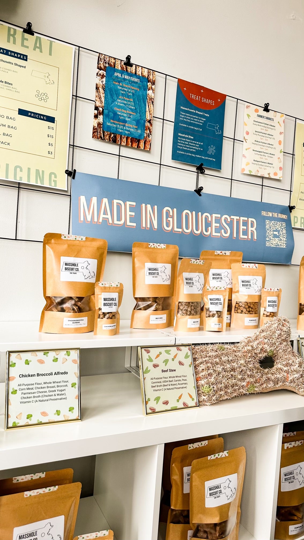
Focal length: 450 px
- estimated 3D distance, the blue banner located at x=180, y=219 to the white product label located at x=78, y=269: 0.460 meters
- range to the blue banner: 1.397 meters
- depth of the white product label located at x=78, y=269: 1.052 meters
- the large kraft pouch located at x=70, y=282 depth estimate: 1.041 meters
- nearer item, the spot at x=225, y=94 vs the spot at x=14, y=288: the spot at x=14, y=288
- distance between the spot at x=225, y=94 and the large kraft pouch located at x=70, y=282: 0.870 meters
